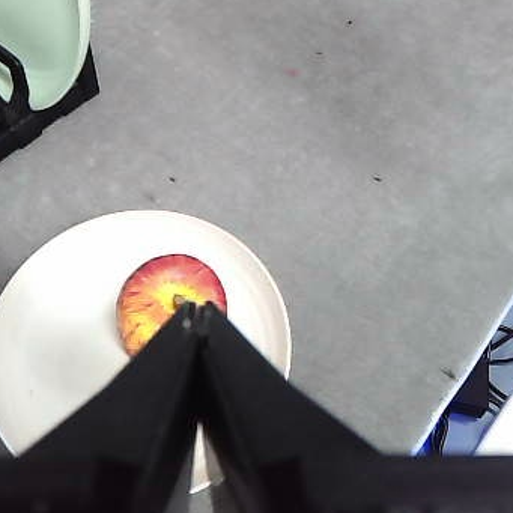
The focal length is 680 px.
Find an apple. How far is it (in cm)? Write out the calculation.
Position in the image: (167, 282)
Endpoints: (117, 318), (214, 273)
Apparent size = sqrt((214 - 117)^2 + (318 - 273)^2) = 107 px
Actual size: about 7.4 cm
Depth = focal length * actual size / apparent size = 680 * 7.4 / 107 = 47.0 cm
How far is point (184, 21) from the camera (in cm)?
66.3
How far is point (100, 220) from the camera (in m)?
0.505
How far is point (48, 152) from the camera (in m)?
0.574
